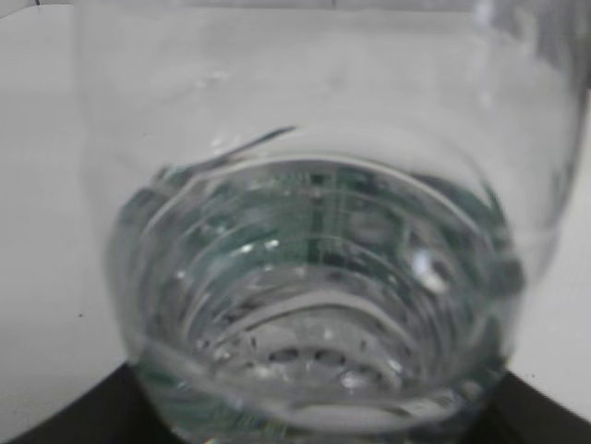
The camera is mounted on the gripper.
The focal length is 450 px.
| viewer distance to pixel (11, 173) (mm) | 249 |
| pixel (49, 379) z distance from camera (mm) | 152 |
| distance from pixel (50, 315) to pixel (14, 105) (mm) | 204 |
| range to pixel (571, 378) (mm) | 155 |
| depth to pixel (42, 245) (mm) | 204 |
| Euclidean distance pixel (49, 379) to pixel (571, 378) (mm) | 175 |
| pixel (81, 355) ↔ pixel (42, 245) distance (mm) | 68 |
| lens-to-pixel (14, 105) distance (mm) | 313 |
